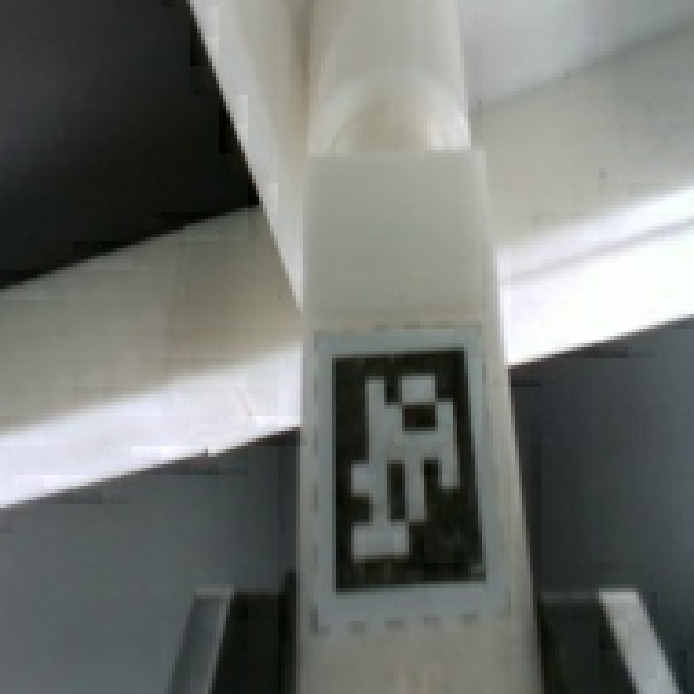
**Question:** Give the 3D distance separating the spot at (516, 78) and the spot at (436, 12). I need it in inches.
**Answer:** 1.4 in

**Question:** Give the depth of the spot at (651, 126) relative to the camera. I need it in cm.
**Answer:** 12.5 cm

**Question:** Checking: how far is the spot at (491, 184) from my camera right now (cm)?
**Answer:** 13.2 cm

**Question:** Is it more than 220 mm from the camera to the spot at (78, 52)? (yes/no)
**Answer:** No

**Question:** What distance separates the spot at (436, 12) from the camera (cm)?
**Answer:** 11.0 cm

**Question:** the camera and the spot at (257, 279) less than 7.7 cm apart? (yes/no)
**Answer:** No

